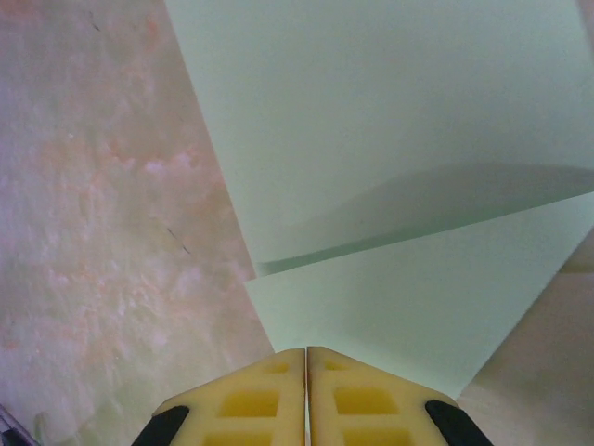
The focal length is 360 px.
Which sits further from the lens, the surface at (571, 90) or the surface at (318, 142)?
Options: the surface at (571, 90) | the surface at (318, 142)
the surface at (318, 142)
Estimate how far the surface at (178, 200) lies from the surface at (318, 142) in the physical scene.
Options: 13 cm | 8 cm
8 cm
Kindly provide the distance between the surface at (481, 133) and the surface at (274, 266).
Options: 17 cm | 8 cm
8 cm
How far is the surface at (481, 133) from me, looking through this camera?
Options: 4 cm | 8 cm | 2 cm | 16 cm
8 cm
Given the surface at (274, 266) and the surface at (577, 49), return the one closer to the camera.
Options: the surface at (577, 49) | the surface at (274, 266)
the surface at (577, 49)
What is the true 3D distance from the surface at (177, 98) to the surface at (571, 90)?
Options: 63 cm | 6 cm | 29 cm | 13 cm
13 cm
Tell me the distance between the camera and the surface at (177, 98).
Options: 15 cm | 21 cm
15 cm
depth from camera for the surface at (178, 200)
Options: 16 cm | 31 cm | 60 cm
16 cm
